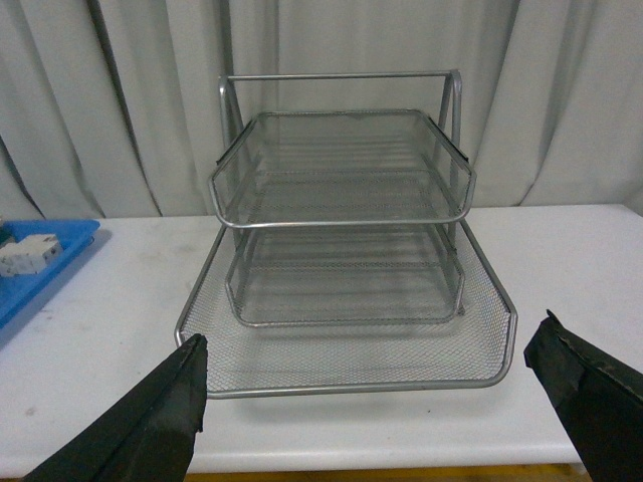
* **the surface at (x=224, y=428) depth value:** 37.1 centimetres
* **deeper of the surface at (x=417, y=398) and the surface at (x=542, y=105):** the surface at (x=542, y=105)
* **viewer distance to the surface at (x=14, y=298):** 51.6 centimetres
* **the surface at (x=218, y=304) z-depth:** 37.3 centimetres
